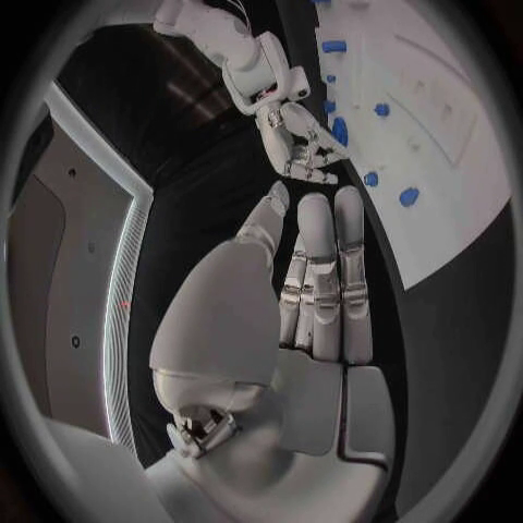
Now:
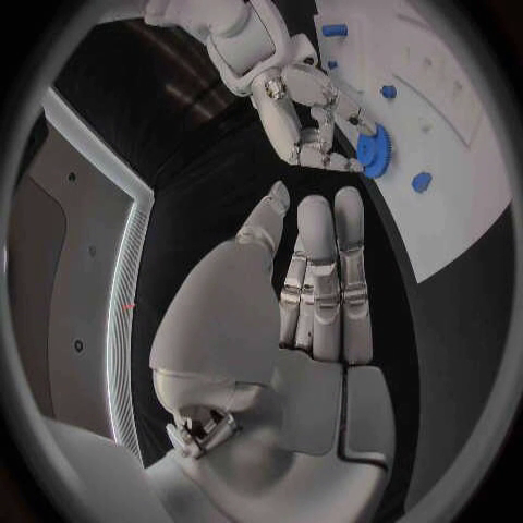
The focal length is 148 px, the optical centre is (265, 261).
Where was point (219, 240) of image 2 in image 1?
[219, 240]
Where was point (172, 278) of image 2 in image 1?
[170, 277]
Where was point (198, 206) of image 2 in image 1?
[197, 206]
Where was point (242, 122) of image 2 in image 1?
[242, 124]
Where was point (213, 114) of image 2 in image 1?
[213, 115]
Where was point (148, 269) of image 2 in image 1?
[146, 267]
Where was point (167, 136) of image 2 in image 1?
[167, 135]
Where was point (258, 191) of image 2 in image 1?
[257, 192]
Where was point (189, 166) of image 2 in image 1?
[188, 165]
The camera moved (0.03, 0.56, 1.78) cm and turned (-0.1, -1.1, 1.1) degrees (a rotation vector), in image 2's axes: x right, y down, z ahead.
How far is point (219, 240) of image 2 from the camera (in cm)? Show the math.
Same point in image 1: (219, 240)
Lens distortion: small
Corrected for the turn = (219, 240) rotated by (0.1, 1.1, -1.1) degrees = (222, 241)
Shift in x = 222 − 219 = 3 px, too small to triangulate
Depth by eye ≈ 82.4 cm
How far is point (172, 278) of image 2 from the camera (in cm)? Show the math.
Same point in image 1: (170, 277)
Lens distortion: too large to triangulate
Depth by eye ≈ 90.7 cm
